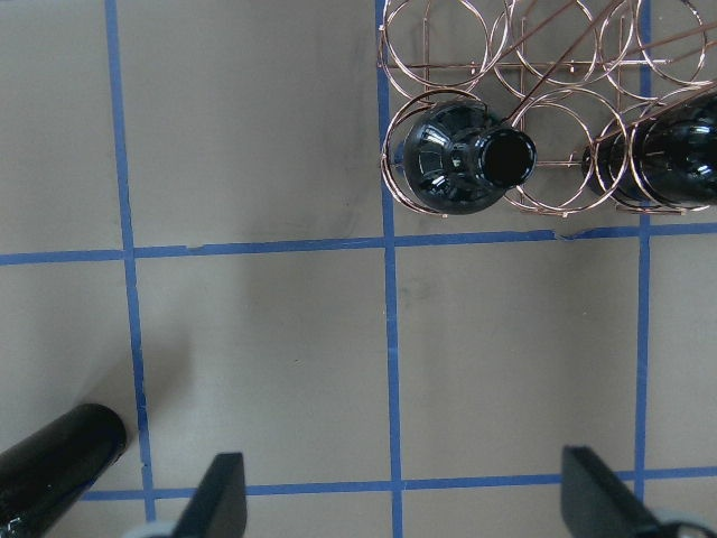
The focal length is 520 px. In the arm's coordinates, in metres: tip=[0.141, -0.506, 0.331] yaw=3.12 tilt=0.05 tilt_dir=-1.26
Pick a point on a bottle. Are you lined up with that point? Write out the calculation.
Bottle: at (456, 179)
Going straight down, the gripper lands at: (380, 313)
Offset right in the image ≈ 0.042 m
Offset up in the image ≈ 0.102 m
Image right, in the arm's axes = (cos(yaw), sin(yaw)) = (cos(3.12), sin(3.12)) = (-1.000, 0.022)
Image up, in the arm's axes = (-sin(yaw), cos(yaw)) = (-0.022, -1.000)
Move = offset right × image right + offset up × image up = 0.042 × (-1.000, 0.022) + 0.102 × (-0.022, -1.000) = (-0.044, -0.101) m
Goal = tip + move = (0.141, -0.506) + (-0.044, -0.101) = (0.097, -0.607) m
Length of the move = √((-0.044)² + (-0.101)²) = 0.110 m
Lined up (within 0.02 m)? 0.110 ≥ 0.02, so no
